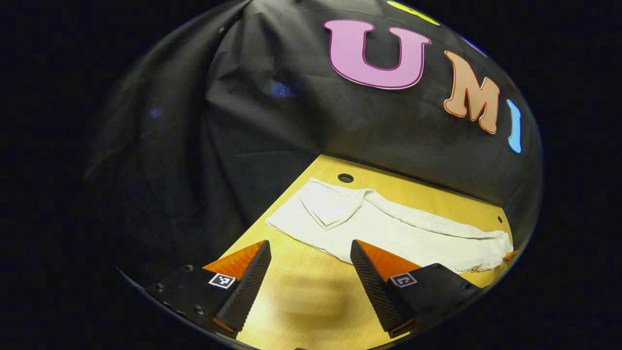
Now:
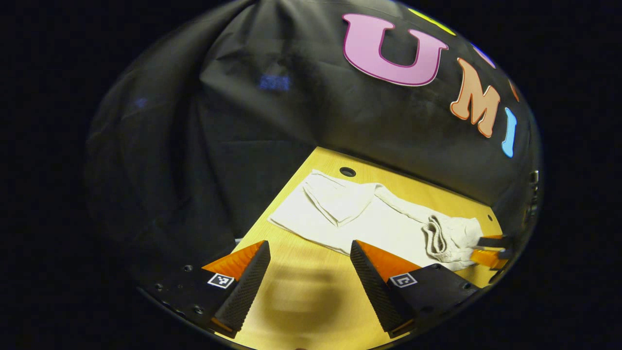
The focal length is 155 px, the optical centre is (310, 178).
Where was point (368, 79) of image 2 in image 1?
[356, 87]
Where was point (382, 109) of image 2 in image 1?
[374, 114]
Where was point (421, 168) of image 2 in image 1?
[422, 171]
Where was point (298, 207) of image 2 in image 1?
[293, 212]
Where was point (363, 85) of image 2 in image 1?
[353, 93]
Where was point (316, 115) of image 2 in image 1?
[314, 126]
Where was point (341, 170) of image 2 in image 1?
[339, 176]
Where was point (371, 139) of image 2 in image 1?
[369, 145]
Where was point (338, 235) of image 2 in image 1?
[325, 237]
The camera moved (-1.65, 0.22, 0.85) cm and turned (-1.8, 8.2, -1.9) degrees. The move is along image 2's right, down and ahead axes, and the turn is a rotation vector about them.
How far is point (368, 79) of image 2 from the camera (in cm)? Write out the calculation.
In image 1: (356, 87)
Lens distortion: too large to triangulate
Depth ~ 7.7 cm
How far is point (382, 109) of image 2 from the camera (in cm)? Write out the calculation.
In image 1: (374, 114)
Lens distortion: too large to triangulate
Depth ~ 8.7 cm
